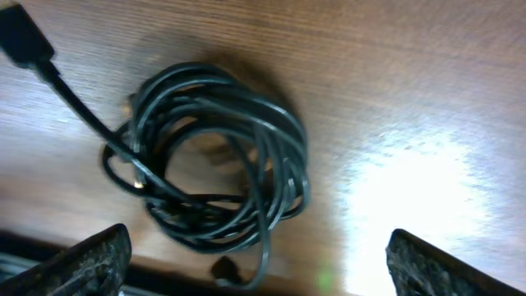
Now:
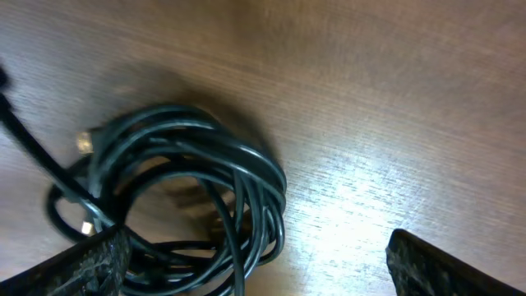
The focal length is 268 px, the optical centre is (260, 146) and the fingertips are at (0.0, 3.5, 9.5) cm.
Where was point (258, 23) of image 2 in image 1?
out of view
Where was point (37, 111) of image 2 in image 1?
[90, 85]
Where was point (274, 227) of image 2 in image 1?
[299, 180]
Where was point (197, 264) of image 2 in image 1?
[227, 214]
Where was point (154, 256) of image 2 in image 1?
[191, 204]
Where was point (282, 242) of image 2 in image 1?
[307, 195]
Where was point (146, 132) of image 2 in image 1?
[168, 91]
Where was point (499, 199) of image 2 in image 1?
out of view
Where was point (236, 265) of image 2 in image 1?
[260, 214]
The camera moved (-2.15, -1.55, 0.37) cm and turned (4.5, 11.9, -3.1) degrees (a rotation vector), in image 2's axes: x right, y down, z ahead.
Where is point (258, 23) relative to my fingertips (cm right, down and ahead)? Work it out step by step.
Same point in image 1: out of view, so can't triangulate
Depth by eye ~ 13.6 cm
Right of the camera = (x - centre x) * depth / focal length = (258 - 260) * 13.6 / 268 = -0.1 cm
Down from the camera = (y - centre y) * depth / focal length = (23 - 146) * 13.6 / 268 = -6.2 cm
Offset = (right, down, depth) - fingertips = (-0.1, -6.2, 13.6) - (0.0, 3.5, 9.5) = (-0.1, -9.7, 4.1) cm
Would the fingertips close on that exact spot? no
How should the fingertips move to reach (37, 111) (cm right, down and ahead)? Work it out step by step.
Same point in image 1: (90, 85)
Lens distortion: small
Corrected for the turn = (90, 85) rotated by (-4.5, -11.9, 3.1) degrees = (7, 86)
Shift in x = 7 - 37 = -30 px
Pixels from centre = 7 - 260 = -253 px
Depth = (focal length * move right - pixels from centre * move ahead) / shift = (268 * (-2.15) - (-253) * 0.37) / (-30) = (-576.2 - (-93.61)) / (-30) = -482.59 / (-30) = 16.1 cm
Right of the camera ~ -13.6 cm
Down from the camera ~ -2.1 cm
Offset = (right, down, depth) - fingertips = (-13.6, -2.1, 16.1) - (0.0, 3.5, 9.5) = (-13.6, -5.6, 6.6) cm
Would the fingertips close on that exact spot? no
